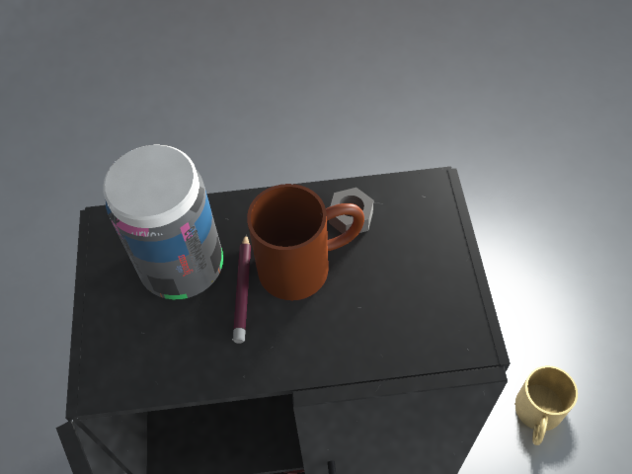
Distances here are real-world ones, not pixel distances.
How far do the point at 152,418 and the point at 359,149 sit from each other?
0.719 metres

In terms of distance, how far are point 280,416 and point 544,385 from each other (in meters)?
0.485

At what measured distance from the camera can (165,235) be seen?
557 millimetres

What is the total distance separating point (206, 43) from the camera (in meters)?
1.561

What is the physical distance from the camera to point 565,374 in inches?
41.78

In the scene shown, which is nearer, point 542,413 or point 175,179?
point 175,179

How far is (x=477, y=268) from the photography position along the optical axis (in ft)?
2.163

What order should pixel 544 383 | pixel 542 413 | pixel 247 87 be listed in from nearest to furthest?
pixel 542 413 → pixel 544 383 → pixel 247 87

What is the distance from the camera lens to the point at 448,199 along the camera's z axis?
2.300ft

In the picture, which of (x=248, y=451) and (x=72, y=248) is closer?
(x=248, y=451)

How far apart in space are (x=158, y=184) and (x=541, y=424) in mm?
721

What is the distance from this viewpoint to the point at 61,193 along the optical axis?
53.52 inches

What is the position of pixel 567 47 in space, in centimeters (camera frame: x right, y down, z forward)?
(53.3, -40.1, 152.0)

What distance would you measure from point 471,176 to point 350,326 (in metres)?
0.788

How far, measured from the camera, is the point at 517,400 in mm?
1095

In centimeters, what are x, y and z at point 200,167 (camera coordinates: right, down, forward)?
(-22.2, -13.4, 138.2)

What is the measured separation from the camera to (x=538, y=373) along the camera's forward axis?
1.085 meters
